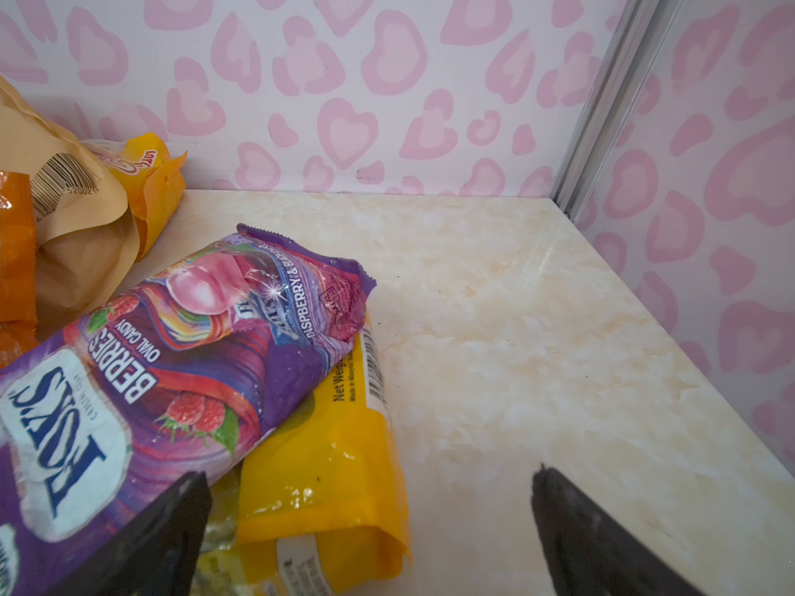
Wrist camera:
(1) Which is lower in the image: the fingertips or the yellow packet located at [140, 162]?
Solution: The fingertips
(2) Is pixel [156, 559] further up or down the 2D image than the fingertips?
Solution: Down
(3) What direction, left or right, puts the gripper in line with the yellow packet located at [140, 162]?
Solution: Left
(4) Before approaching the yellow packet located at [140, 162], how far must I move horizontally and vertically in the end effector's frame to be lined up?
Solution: 21.7 centimeters to the left and 5.4 centimeters up
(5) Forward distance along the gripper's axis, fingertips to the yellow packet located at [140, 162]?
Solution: Around 28.6 centimeters
